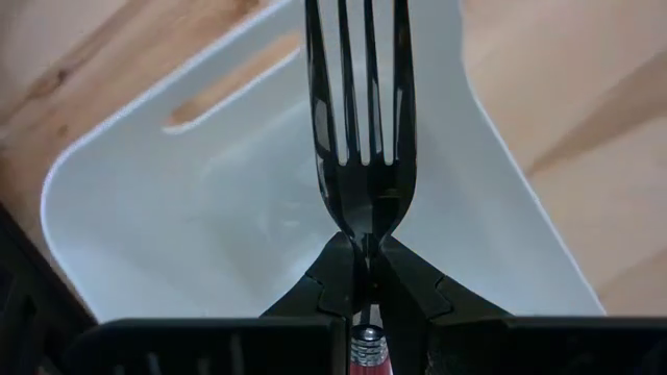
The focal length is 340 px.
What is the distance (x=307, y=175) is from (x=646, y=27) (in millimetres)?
182

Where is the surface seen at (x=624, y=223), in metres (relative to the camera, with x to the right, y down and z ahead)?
(0.150, 0.017, 0.173)

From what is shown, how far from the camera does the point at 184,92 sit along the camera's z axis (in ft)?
0.561

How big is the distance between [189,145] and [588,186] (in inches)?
8.14

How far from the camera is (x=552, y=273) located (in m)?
0.176

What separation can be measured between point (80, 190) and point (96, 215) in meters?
0.015

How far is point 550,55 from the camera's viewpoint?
6.55 inches

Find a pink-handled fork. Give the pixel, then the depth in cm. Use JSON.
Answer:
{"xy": [366, 194], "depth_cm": 9.0}

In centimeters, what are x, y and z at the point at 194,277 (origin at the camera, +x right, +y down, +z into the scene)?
(-7.5, 4.7, 17.9)

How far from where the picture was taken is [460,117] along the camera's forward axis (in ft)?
0.557

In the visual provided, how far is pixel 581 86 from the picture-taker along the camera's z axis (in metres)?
0.167

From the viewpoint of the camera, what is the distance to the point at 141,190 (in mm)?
176

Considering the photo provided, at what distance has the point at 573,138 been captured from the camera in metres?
0.170

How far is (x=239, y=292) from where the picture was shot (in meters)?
0.180

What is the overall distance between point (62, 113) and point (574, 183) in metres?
0.267
